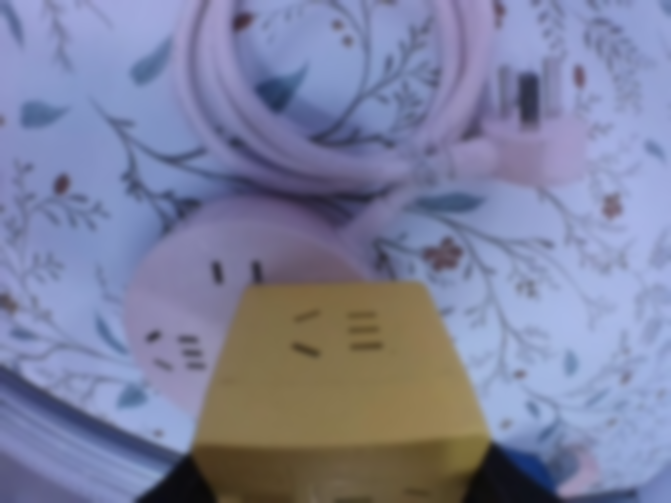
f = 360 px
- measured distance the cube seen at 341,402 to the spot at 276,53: 10.6 cm
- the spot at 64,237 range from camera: 13.0 cm
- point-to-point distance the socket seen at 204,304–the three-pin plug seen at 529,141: 11.1 cm
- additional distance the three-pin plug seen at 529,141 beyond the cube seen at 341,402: 2.4 cm
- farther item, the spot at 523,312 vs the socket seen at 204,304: The spot at 523,312
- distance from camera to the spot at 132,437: 19.1 cm
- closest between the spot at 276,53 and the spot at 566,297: The spot at 276,53
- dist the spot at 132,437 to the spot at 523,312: 24.9 cm
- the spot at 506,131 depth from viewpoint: 9.5 cm
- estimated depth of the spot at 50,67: 9.9 cm
